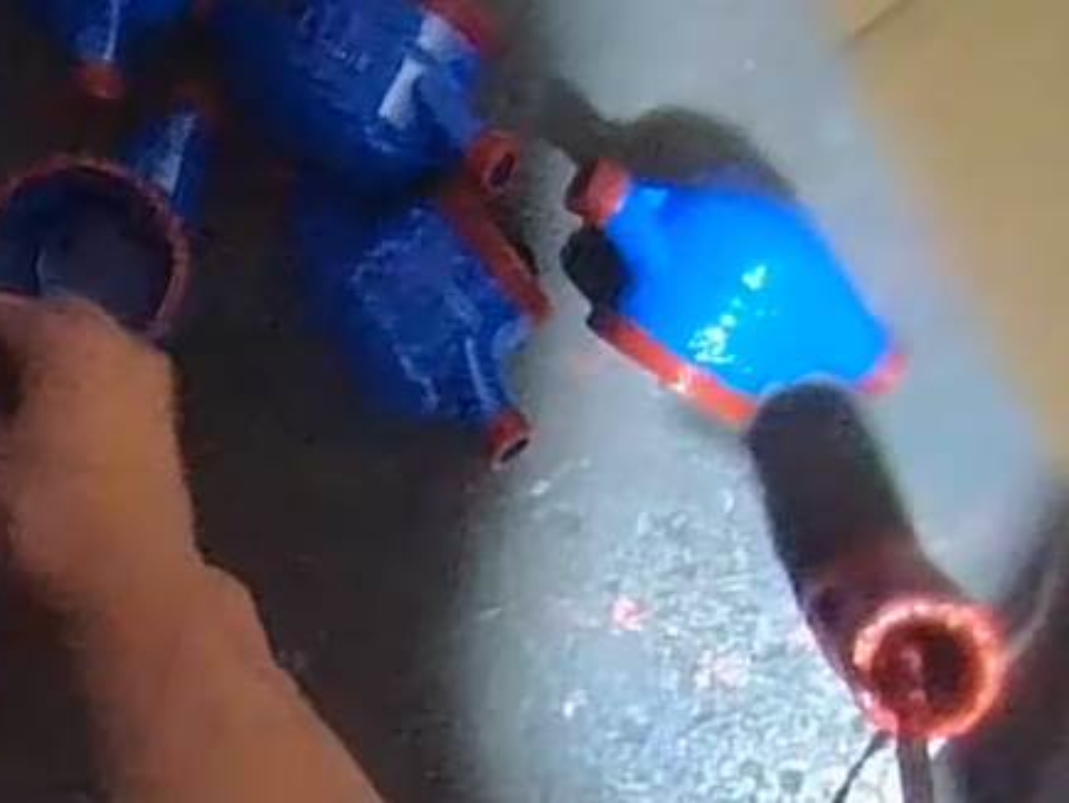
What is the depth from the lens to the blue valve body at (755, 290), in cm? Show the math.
Edge pixels: (591, 301), (901, 368)
Real size across the view ~ 13.0 cm
Size in the image = sqrt((901 - 591)**2 + (368 - 301)**2) = 317 px
Focal length ~ 1430 px
Depth = focal length * real size / size in the image = 1430 * 13.0 / 317 = 58.6 cm
